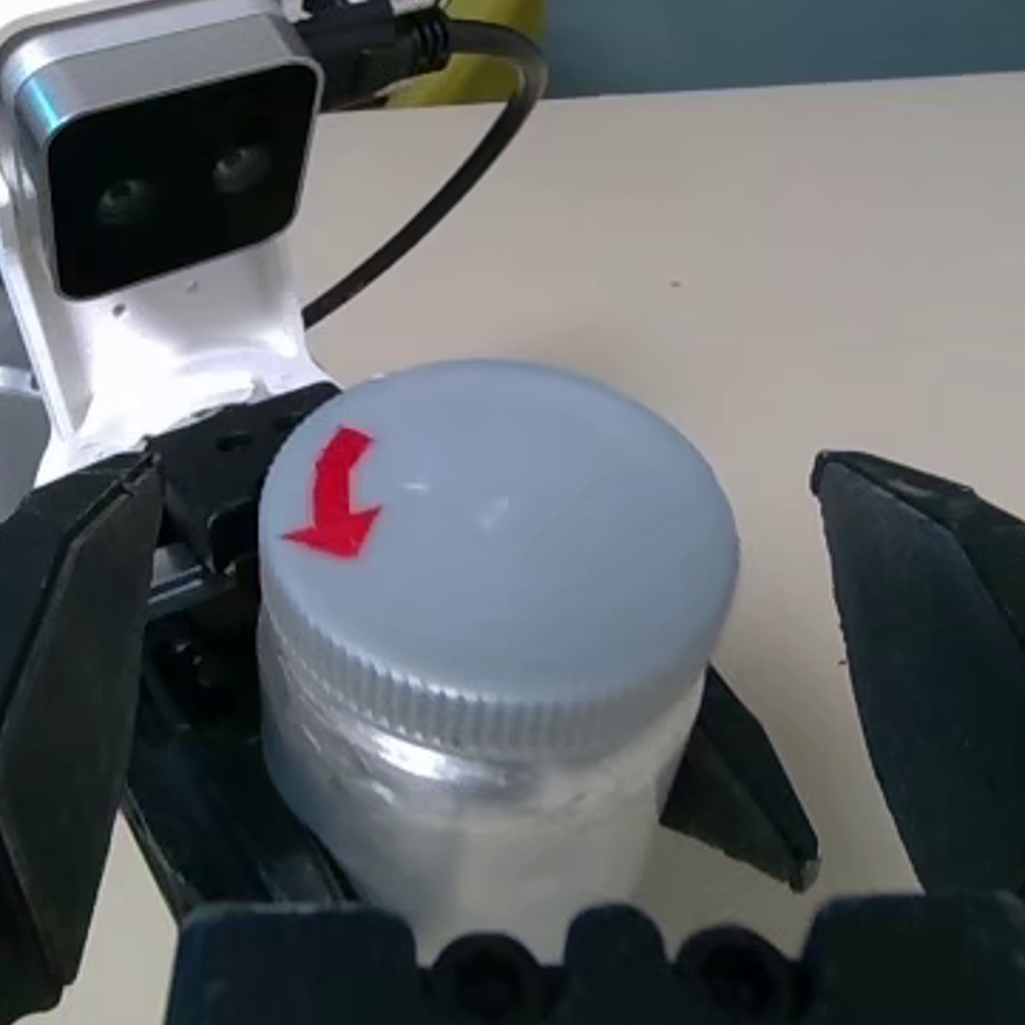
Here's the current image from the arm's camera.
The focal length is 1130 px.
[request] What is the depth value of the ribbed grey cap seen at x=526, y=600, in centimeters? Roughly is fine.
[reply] 11 cm
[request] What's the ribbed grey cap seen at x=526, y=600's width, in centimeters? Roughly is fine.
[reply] 5 cm
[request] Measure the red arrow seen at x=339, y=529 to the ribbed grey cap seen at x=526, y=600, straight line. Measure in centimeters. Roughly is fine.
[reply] 2 cm
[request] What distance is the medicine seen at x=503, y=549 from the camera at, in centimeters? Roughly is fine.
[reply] 12 cm
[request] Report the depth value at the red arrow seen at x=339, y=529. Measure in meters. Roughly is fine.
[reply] 0.12 m
